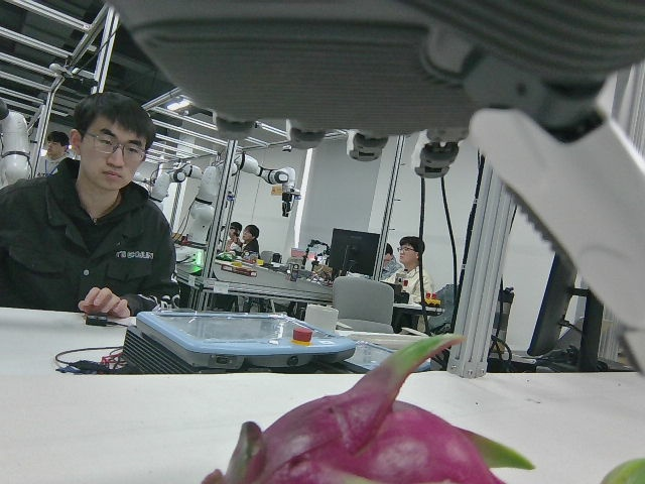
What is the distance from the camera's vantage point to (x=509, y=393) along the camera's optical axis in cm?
69.0

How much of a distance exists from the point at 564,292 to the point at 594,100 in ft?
4.133

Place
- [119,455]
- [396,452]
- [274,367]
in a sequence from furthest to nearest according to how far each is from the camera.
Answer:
[274,367], [119,455], [396,452]

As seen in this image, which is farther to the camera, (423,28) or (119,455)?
(119,455)

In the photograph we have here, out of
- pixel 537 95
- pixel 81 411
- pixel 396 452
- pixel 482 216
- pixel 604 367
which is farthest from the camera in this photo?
pixel 604 367

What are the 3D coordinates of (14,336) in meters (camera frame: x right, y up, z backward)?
(-0.533, -0.166, -0.799)

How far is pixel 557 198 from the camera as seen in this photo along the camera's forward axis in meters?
0.083

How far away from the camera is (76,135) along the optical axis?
3.546 feet

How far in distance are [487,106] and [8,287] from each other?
1269 millimetres

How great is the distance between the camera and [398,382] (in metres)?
0.185

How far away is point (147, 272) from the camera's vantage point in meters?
1.232

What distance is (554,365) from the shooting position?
3.896ft

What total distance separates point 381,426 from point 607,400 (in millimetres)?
775

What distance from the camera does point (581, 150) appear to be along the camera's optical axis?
0.077 meters

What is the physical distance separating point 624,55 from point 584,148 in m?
0.015

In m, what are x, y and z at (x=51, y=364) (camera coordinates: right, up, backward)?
(-0.406, -0.186, -0.693)

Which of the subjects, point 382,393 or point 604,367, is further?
point 604,367

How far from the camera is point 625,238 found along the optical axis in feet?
0.262

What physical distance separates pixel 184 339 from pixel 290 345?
0.478ft

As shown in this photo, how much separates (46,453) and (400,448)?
0.246 metres

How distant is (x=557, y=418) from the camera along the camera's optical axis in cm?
60.1

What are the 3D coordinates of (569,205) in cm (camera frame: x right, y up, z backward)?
(4.3, 0.6, -8.2)

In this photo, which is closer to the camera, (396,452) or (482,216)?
(396,452)
